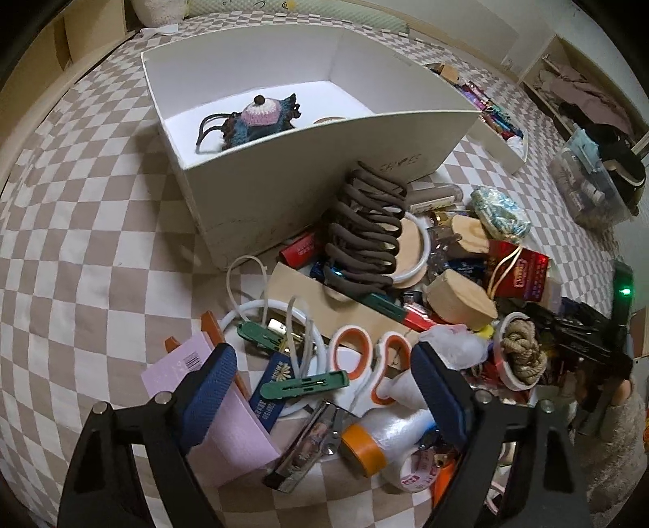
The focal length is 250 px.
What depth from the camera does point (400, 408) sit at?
0.149 m

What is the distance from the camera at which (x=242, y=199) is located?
0.125 m

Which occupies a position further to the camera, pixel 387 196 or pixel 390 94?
pixel 390 94

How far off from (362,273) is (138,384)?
18.5 cm

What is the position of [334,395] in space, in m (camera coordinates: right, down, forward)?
(0.008, 0.073, 0.145)

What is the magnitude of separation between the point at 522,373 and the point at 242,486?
0.265 metres

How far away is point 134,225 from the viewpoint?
177 mm

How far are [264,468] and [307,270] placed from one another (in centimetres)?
16.1

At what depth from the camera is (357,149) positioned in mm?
146

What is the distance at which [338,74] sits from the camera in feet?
1.040

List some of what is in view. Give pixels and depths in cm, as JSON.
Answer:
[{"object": "crocheted pouch", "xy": [259, 120], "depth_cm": 20.6}]

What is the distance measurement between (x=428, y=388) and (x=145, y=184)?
0.287m

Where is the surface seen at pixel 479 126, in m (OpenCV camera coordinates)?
(0.310, -0.300, 0.351)

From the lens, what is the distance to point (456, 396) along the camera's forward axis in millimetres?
68

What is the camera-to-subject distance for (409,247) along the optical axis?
0.209 m

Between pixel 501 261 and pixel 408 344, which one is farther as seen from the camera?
pixel 501 261

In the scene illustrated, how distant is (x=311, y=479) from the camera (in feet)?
0.461

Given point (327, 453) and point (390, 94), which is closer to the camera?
point (327, 453)
